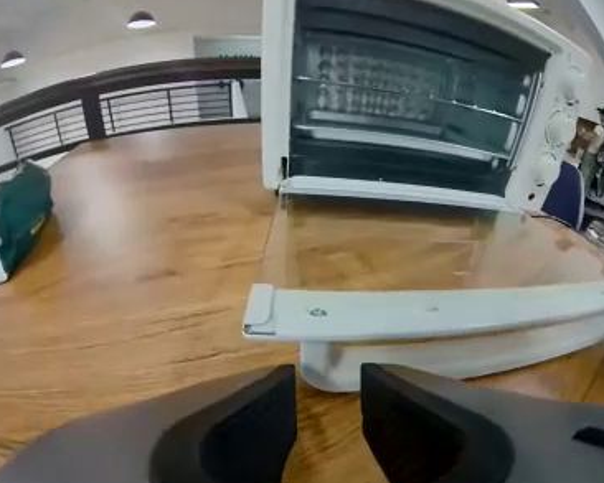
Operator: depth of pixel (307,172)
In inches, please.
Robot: About 11.8 inches.
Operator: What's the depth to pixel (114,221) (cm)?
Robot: About 27.0 centimeters.
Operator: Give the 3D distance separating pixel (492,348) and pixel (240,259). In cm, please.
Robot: About 20.5 centimeters.
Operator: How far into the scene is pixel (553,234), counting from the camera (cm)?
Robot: About 27.8 centimeters.
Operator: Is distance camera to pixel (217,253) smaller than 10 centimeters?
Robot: No.
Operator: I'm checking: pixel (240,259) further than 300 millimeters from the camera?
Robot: No.
